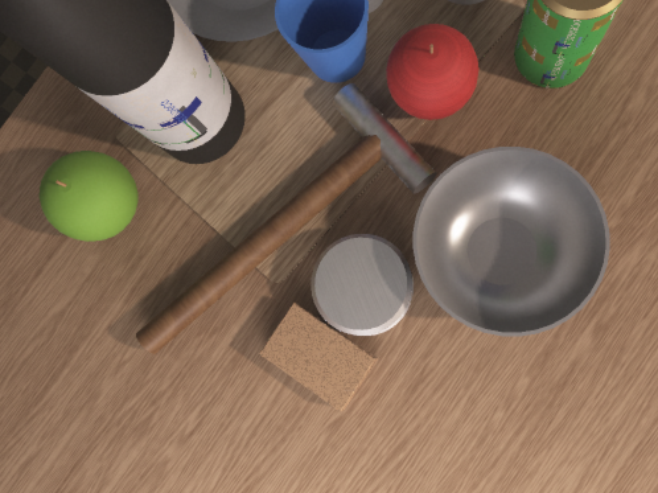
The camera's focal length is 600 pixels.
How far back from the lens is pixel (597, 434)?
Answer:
approximately 18.8 inches
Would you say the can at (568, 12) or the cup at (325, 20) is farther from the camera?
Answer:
the cup
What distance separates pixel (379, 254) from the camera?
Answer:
approximately 19.6 inches
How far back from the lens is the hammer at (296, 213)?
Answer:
approximately 20.6 inches
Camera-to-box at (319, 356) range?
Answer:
approximately 19.8 inches
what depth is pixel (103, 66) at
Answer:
approximately 15.3 inches
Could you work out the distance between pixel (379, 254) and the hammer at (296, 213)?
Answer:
approximately 3.2 inches
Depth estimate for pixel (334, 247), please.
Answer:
approximately 19.9 inches
